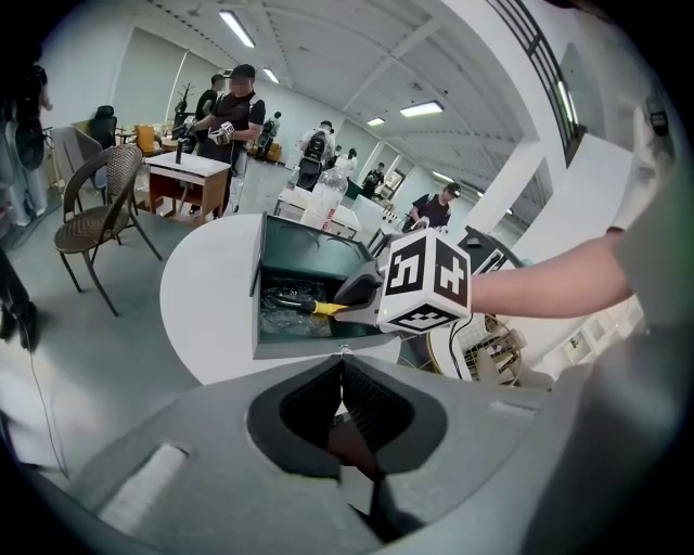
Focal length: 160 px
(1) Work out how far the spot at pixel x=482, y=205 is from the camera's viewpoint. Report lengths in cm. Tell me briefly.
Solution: About 136.1 cm from the camera.
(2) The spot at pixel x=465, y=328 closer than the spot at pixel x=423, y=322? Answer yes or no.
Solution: No
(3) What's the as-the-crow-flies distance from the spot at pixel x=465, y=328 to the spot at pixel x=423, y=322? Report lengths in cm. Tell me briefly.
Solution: Roughly 113.3 cm in a straight line.
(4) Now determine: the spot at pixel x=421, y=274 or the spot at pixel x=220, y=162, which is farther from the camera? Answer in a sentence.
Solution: The spot at pixel x=220, y=162 is deeper.
